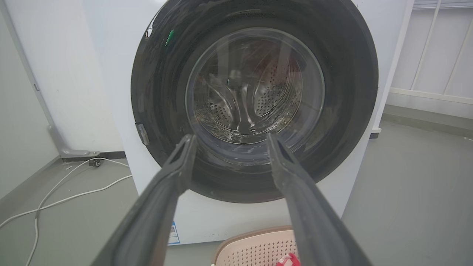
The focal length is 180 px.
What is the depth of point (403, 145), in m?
1.108
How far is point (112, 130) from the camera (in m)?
0.997
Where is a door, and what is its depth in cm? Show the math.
Location: (343, 92)
Endpoints: (131, 101), (374, 101)
Span in the image = 374 - 131 = 243 px
Physical span ~ 48.8 cm
Depth = focal length * physical span / span in the image = 180 * 48.8 / 243 = 36.1 cm
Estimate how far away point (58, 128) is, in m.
0.975
